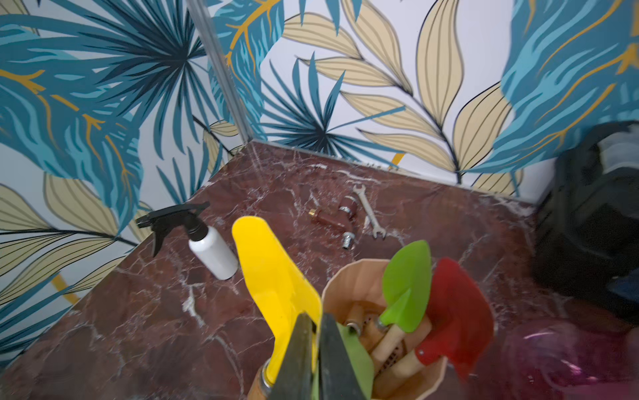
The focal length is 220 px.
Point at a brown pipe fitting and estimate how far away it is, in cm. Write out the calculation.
Position in the image: (340, 220)
Edges: (332, 226), (355, 199)
Apparent span = sqrt((355 - 332)^2 + (226 - 199)^2) = 35 px
True span: about 7.1 cm
Distance from the camera = focal length * true span / apparent span = 220 * 7.1 / 35 = 44.6 cm
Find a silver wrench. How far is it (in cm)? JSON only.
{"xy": [358, 190], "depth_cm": 53.3}
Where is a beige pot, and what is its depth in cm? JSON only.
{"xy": [356, 282], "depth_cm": 32.3}
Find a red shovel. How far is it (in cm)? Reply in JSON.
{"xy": [458, 311], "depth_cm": 19.5}
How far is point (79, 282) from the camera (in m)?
0.51
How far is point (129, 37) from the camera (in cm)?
47.2
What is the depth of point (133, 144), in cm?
52.8
